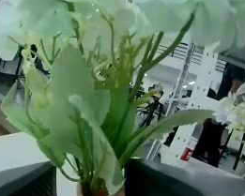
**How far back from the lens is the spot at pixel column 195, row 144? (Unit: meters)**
roughly 0.75 meters

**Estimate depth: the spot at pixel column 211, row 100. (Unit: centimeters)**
roughly 47 centimeters

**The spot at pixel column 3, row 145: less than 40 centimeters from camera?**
yes

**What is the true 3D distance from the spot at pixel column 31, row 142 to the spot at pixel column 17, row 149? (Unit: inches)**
roughly 2 inches

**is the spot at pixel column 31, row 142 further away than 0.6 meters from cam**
no

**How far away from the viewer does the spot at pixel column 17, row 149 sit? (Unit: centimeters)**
roughly 25 centimeters

